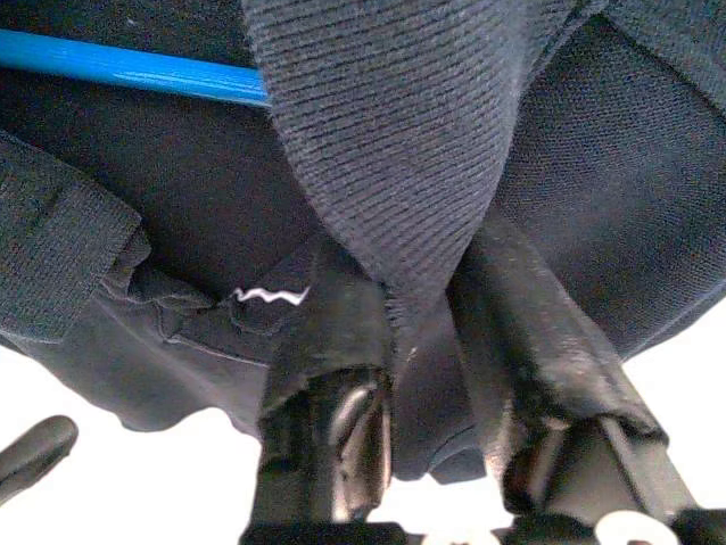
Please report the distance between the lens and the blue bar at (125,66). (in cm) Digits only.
9.7
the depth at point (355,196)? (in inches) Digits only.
2.5
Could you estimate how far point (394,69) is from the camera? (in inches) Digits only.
2.2
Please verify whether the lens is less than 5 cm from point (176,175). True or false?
False.
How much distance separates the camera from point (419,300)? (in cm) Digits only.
7.0
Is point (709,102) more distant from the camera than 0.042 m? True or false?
True.
